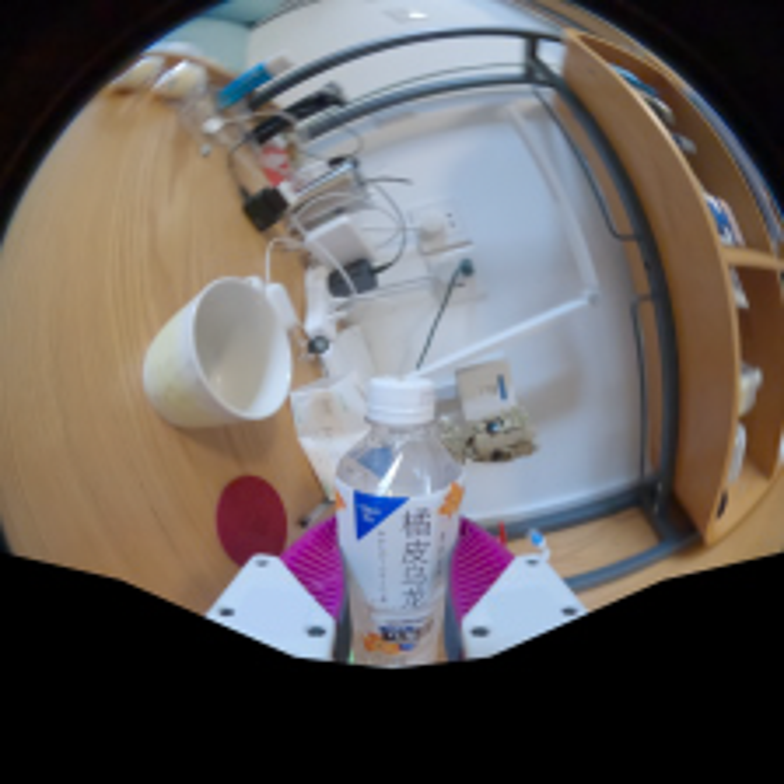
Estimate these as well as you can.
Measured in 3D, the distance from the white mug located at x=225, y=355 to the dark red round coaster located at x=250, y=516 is fourteen centimetres.
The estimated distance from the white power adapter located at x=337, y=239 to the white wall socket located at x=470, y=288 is twenty-two centimetres.
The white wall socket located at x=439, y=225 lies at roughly forty-three centimetres from the camera.
